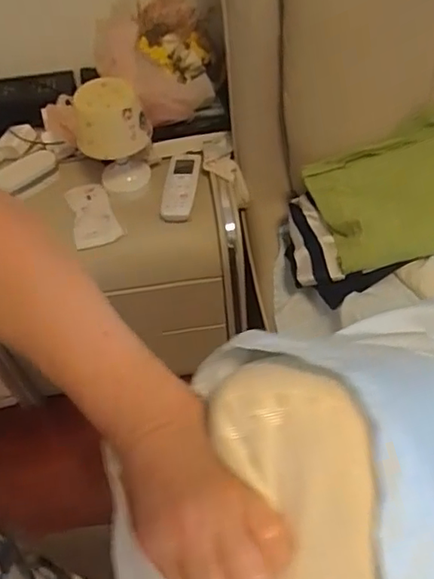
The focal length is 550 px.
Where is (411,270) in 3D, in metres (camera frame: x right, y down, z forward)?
(0.273, -0.027, 0.773)

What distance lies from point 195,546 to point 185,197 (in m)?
0.700

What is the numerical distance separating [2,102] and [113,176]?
0.873ft

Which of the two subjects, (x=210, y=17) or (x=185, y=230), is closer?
(x=185, y=230)

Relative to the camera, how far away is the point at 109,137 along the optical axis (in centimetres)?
85.0

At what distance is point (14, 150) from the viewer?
1004 millimetres

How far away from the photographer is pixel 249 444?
28.6 cm

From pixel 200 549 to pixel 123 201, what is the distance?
765 mm

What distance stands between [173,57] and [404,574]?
92.3 centimetres

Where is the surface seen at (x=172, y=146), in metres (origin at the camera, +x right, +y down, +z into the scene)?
(-0.076, -0.245, 0.971)

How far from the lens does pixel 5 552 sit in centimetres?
30.8

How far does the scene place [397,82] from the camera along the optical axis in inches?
28.94

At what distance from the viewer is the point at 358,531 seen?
9.48 inches

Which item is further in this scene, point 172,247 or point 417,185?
point 172,247

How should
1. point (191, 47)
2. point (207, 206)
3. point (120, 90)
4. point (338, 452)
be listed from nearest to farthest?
point (338, 452) < point (120, 90) < point (207, 206) < point (191, 47)

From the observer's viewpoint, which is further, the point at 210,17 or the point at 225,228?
the point at 210,17

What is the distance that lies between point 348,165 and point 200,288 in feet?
1.024

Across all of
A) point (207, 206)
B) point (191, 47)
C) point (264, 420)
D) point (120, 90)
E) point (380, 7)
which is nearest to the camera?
point (264, 420)

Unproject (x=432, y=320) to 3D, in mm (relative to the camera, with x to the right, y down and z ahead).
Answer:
(200, 28, 507)

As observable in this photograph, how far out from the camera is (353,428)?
25.1cm

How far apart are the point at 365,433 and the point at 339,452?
0.054ft

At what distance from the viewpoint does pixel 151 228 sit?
0.931m

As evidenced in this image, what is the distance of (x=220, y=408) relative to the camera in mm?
301
